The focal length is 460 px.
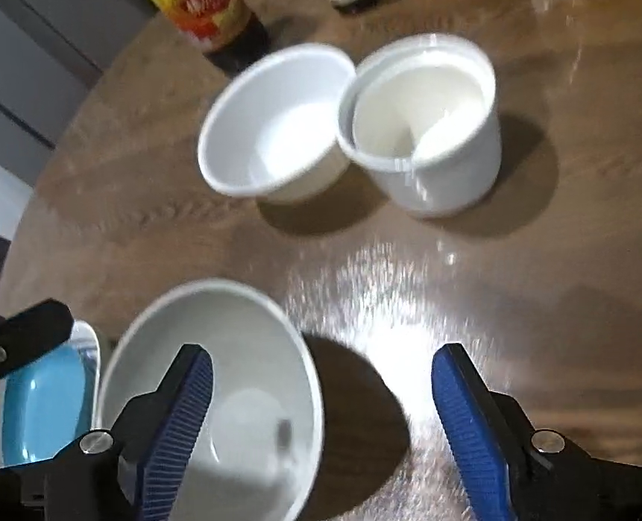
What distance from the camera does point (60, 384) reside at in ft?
1.08

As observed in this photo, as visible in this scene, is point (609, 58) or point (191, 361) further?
point (609, 58)

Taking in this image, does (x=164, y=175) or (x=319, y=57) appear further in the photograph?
(x=164, y=175)

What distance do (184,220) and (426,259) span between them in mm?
200

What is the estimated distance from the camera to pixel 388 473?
0.21m

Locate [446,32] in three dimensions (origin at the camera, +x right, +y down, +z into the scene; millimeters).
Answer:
(95, -171, 308)

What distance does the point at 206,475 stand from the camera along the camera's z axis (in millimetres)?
249

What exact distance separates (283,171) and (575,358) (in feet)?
0.75

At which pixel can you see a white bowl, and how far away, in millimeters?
(276,127), 331 millimeters

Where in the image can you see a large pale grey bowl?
[216,417]

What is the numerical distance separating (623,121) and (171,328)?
28.7 centimetres

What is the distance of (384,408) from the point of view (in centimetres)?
22.3

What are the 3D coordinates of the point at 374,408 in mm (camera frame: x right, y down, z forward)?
(27, 75, 225)

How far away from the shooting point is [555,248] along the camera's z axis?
0.21 m

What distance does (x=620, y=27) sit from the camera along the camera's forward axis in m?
0.24

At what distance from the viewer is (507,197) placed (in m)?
0.24

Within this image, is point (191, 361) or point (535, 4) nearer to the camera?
point (191, 361)

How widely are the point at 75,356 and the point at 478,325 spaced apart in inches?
11.10

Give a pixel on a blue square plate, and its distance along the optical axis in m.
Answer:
(45, 410), 0.330 m

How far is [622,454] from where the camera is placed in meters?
0.16
